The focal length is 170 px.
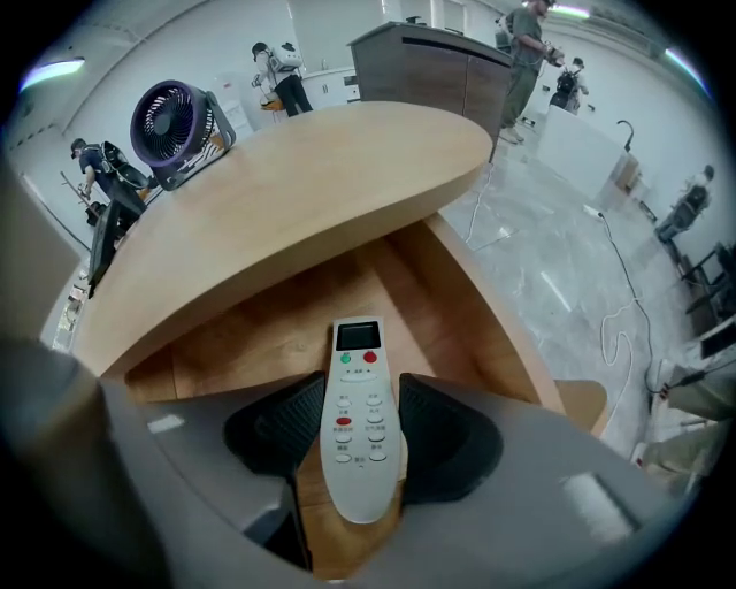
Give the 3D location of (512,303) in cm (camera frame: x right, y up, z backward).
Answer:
(47.2, -5.0, -46.4)

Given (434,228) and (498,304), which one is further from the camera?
(434,228)

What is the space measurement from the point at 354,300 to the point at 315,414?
0.09m

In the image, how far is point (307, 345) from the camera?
0.452 feet

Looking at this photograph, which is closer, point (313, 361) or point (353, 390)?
point (353, 390)

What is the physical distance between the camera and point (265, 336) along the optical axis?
14.2cm

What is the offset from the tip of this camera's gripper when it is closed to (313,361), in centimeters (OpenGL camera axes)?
(-3.7, -0.8, -2.5)

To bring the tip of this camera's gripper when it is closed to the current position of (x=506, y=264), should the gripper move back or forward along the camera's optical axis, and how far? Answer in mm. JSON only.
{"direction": "forward", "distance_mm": 425}

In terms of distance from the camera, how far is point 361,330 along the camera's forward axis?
11.3 centimetres

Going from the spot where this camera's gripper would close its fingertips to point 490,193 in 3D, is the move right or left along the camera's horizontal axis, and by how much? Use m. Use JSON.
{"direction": "right", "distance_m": 0.657}

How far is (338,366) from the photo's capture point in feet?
0.32

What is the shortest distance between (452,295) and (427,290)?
34 mm

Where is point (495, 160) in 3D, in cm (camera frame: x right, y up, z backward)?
(95.1, 94.4, -93.2)

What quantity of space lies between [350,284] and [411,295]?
5.5 centimetres

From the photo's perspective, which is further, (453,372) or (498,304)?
(453,372)

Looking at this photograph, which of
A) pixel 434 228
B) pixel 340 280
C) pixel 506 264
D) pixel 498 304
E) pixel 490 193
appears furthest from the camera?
pixel 490 193

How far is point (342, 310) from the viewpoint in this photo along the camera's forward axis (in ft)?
0.49

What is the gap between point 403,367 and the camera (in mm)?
126

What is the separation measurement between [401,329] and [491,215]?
828mm

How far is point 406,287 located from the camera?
0.15 meters

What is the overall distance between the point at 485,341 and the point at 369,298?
95 millimetres

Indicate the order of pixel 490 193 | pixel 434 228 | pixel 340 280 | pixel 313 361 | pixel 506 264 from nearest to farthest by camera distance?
1. pixel 434 228
2. pixel 313 361
3. pixel 340 280
4. pixel 506 264
5. pixel 490 193

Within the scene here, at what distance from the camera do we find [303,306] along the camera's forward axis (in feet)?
0.49

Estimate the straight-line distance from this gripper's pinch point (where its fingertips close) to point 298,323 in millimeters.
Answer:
69

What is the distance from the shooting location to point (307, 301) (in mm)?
152

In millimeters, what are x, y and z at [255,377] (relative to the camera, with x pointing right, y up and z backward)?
(-98, -79, -127)

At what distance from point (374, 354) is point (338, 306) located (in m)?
0.06
